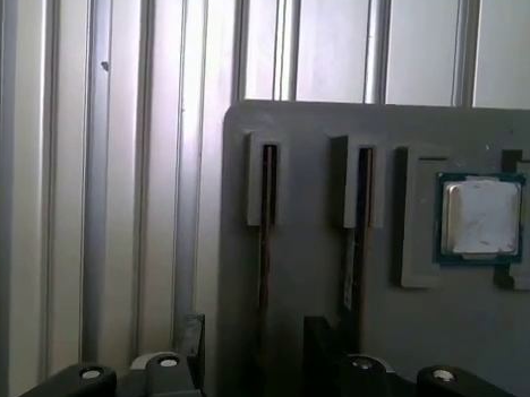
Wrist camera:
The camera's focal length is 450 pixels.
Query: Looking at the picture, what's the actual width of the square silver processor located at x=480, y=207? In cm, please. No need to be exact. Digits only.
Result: 3
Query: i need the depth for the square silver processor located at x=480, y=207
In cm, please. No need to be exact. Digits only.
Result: 18
